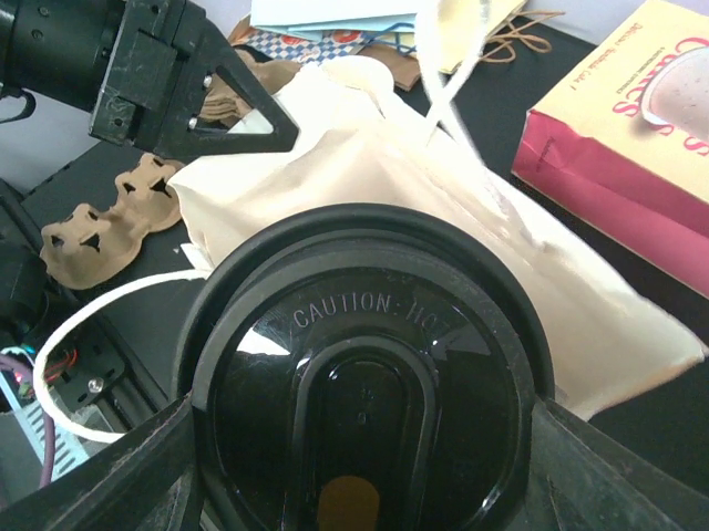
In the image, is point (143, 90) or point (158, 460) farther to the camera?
point (143, 90)

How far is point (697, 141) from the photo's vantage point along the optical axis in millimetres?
382

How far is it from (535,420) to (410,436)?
0.024 m

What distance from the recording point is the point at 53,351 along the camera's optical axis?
46.6 centimetres

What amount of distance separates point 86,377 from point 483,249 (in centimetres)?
49.2

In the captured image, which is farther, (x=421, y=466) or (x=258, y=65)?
(x=258, y=65)

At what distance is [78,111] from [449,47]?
0.567 meters

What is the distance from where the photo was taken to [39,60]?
6.86 inches

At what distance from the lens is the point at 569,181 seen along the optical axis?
45.8cm

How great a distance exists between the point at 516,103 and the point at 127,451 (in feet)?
2.039

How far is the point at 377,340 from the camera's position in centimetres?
8.6

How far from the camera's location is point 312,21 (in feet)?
2.026

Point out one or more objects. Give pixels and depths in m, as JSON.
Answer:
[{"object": "takeout coffee", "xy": [360, 365], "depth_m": 0.088}]

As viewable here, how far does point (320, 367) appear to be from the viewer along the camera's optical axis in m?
0.086

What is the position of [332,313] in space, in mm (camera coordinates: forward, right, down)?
(89, -4, 10)

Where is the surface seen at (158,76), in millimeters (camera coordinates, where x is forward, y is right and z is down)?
(183, -82, -81)

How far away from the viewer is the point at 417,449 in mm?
86

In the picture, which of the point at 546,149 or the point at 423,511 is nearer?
the point at 423,511
